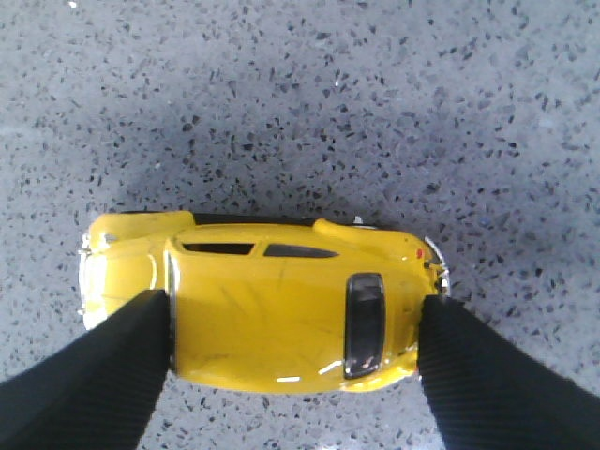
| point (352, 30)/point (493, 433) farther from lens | point (352, 30) |
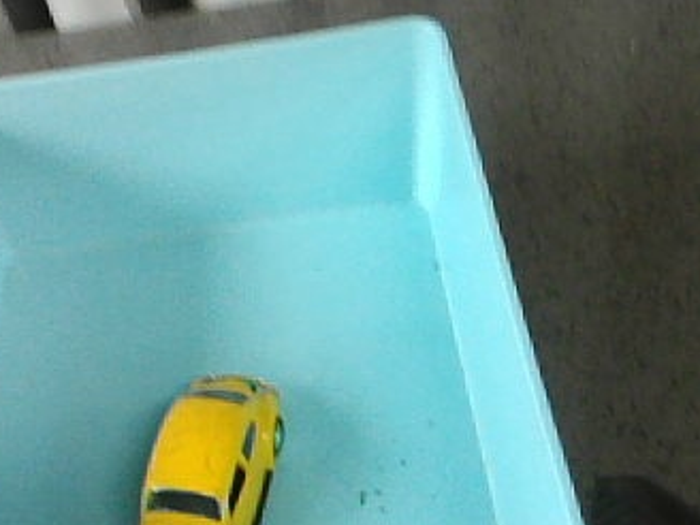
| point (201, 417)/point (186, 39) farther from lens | point (186, 39) |
